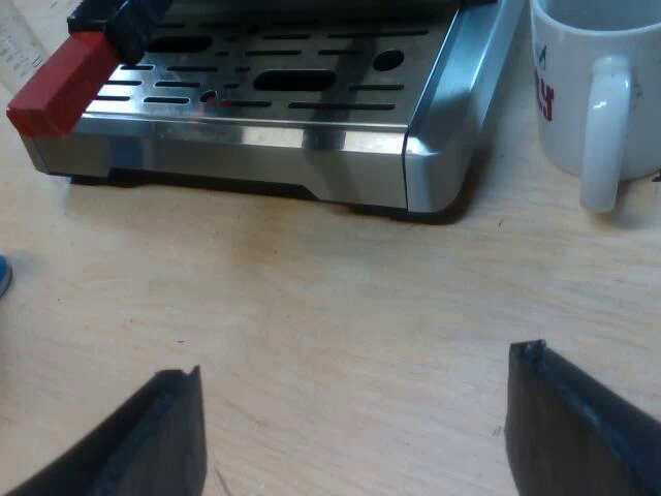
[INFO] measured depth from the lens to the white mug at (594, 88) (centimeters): 28.2
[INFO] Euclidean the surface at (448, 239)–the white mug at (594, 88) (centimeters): 10.8
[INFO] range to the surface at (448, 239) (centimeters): 35.1
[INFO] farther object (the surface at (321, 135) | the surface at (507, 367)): surface at (321, 135)
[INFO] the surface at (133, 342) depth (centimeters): 37.1
